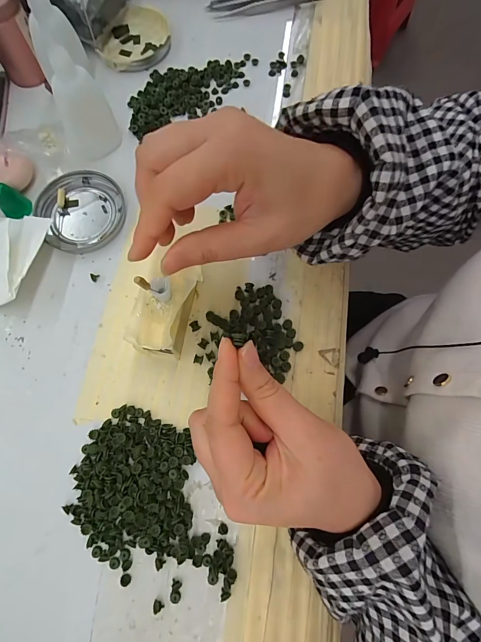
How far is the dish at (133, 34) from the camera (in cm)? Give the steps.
Opposite edges: (97, 50), (169, 49)
Real size ≈ 7.7 cm
Apparent size = √((169 − 97)² + (50 − 49)²) = 72 px
Focal length ≈ 320 px
Distance = focal length × real size / apparent size = 320 × 7.7 / 72 = 34.2 cm
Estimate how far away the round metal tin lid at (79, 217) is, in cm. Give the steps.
Opposite edges: (33, 212), (126, 212)
Real size ≈ 8.3 cm
Apparent size = 126 − 33 = 93 px
Distance = focal length × real size / apparent size = 320 × 8.3 / 93 = 28.6 cm
